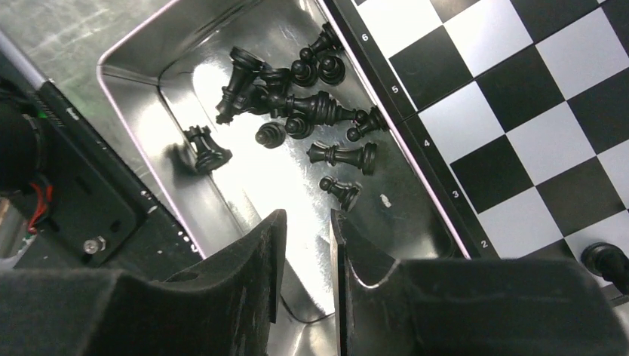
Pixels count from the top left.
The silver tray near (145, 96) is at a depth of 7.6 inches.
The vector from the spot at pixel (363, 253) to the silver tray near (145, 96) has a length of 6.6 inches.
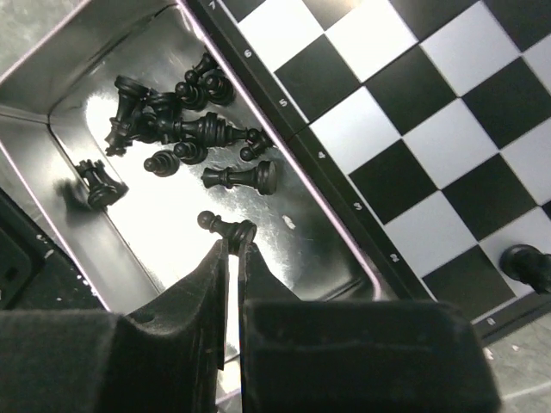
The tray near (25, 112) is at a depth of 7.9 inches.
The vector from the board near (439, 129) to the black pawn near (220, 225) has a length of 4.8 inches.
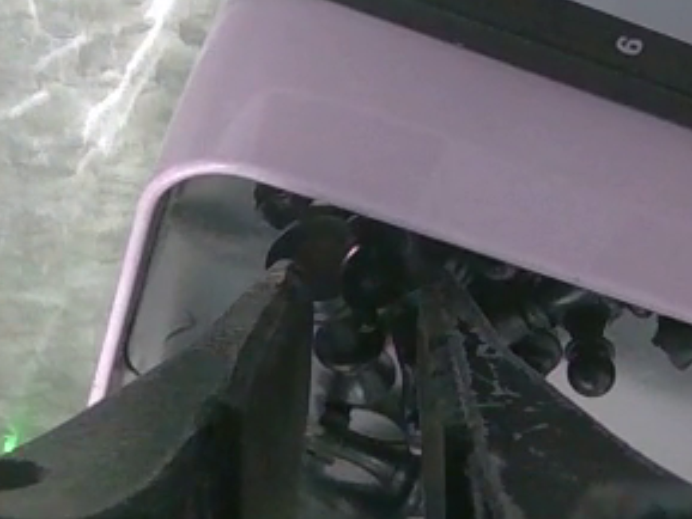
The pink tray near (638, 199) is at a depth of 5.2 inches.
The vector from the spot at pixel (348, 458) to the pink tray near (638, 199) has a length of 4.2 inches.
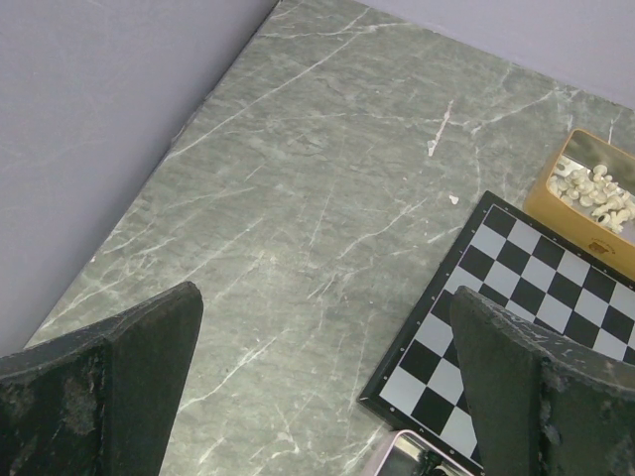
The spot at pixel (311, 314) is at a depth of 16.9 inches.
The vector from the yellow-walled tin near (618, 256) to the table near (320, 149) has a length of 14.3 inches.
